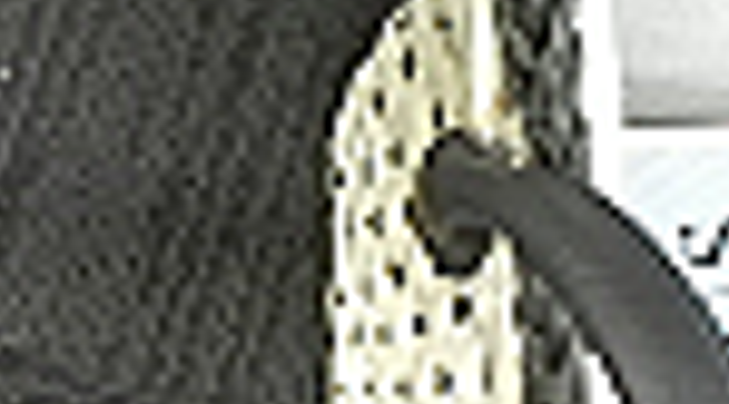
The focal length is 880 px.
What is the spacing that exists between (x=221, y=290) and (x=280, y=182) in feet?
0.139

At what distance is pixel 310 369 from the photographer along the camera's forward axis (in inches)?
11.88

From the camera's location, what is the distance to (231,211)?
0.308 meters

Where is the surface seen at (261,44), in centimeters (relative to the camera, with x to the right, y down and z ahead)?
(-3.4, -5.5, 32.3)

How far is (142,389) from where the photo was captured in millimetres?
289

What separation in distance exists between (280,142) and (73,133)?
0.065m

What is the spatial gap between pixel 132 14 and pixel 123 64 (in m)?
0.018

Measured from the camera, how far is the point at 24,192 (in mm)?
295

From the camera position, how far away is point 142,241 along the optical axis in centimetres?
29.9

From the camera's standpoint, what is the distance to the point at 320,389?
30.1 centimetres

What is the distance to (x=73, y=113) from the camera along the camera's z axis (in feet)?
0.997

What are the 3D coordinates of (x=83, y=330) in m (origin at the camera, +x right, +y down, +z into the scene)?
(-0.086, 0.040, 0.290)

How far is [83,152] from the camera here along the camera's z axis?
0.302 metres

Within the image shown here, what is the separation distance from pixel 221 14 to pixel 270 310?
0.104 metres

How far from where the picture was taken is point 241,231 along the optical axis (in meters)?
0.307

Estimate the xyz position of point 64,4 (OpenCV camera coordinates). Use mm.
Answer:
(-95, -63, 311)

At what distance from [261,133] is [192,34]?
0.132ft

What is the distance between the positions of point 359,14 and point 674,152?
0.459 feet
